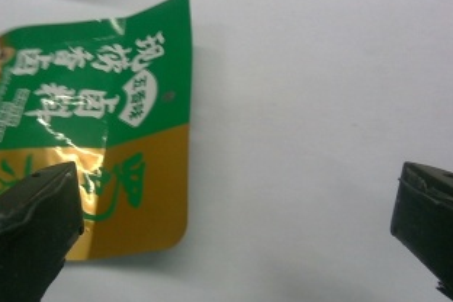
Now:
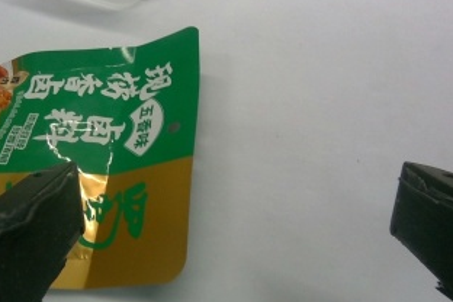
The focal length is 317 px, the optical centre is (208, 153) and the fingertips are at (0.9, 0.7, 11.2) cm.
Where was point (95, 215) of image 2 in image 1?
[94, 189]
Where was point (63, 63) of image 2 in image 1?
[50, 37]
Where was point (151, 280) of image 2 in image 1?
[152, 248]
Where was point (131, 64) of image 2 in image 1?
[121, 36]
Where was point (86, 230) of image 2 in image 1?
[85, 213]
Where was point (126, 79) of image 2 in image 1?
[117, 52]
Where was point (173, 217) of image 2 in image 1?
[172, 184]
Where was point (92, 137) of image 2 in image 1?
[85, 111]
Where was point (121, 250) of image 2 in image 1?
[121, 220]
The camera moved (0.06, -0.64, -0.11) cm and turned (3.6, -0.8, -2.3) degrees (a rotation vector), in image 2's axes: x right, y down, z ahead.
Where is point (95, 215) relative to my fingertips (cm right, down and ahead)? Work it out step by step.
In image 1: (94, 189)
Lens distortion: small, but the parallax is too slight for a reliable depth
Estimated depth ~ 16.3 cm
Right of the camera = (x - centre x) * depth / focal length = (95 - 208) * 16.3 / 317 = -5.8 cm
Down from the camera = (y - centre y) * depth / focal length = (215 - 153) * 16.3 / 317 = 3.2 cm
From the fingertips = (right, down, depth) - fingertips = (-5.8, 3.2, 16.3) - (0.9, 0.7, 11.2) = (-6.7, 2.5, 5.1) cm
Between the fingers? no
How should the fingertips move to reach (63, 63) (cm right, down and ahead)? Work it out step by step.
In image 1: (50, 37)
Lens distortion: small
Corrected for the turn = (50, 37) rotated by (-3.6, 0.8, 2.3) degrees = (63, 54)
Disparity in y = 54 - 63 = -9 px, too small to triangulate
Estimated depth ~ 22.1 cm
Right of the camera ~ -10.2 cm
Down from the camera ~ -6.4 cm
From the fingertips = (right, down, depth) - fingertips = (-10.2, -6.4, 22.1) - (0.9, 0.7, 11.2) = (-11.1, -7.1, 10.9) cm
Between the fingers? no
